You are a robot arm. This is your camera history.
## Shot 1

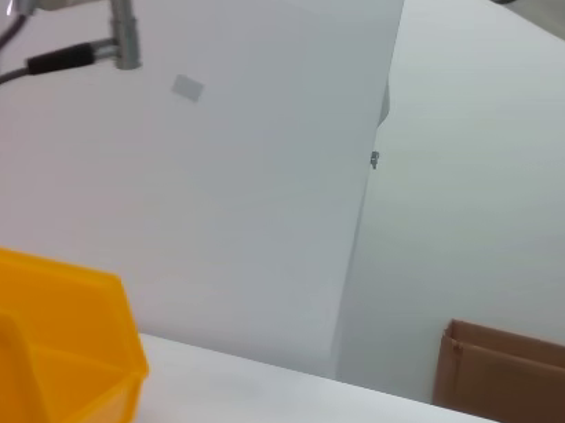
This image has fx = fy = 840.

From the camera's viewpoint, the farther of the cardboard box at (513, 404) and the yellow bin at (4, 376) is the cardboard box.
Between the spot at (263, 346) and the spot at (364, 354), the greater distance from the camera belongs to the spot at (364, 354).
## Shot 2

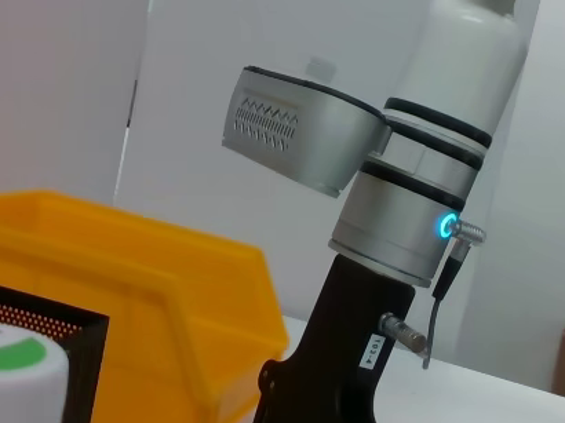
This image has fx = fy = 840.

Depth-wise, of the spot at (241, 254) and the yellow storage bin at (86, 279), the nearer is the yellow storage bin at (86, 279).
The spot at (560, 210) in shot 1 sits 102.5 in from the camera.
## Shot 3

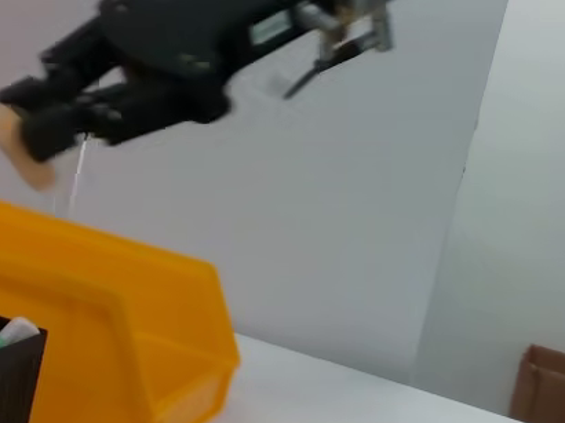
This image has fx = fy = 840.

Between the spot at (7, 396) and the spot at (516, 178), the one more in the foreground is the spot at (7, 396).
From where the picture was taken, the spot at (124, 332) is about 17.5 in away.
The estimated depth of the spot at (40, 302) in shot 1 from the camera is 22.6 in.
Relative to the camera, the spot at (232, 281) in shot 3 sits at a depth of 34.9 in.
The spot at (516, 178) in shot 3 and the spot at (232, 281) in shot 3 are 72.5 in apart.
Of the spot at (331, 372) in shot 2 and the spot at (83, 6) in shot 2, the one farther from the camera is the spot at (83, 6) in shot 2.
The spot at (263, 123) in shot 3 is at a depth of 34.3 in.
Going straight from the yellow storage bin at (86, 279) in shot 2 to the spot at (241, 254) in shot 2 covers 5.3 in.
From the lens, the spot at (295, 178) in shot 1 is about 34.0 in away.
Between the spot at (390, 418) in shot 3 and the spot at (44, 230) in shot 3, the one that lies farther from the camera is the spot at (390, 418) in shot 3.
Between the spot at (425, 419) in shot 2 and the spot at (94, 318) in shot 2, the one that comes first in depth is the spot at (94, 318) in shot 2.
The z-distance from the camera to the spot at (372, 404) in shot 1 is 30.3 in.
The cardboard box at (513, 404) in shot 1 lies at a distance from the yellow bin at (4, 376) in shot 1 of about 83.9 in.
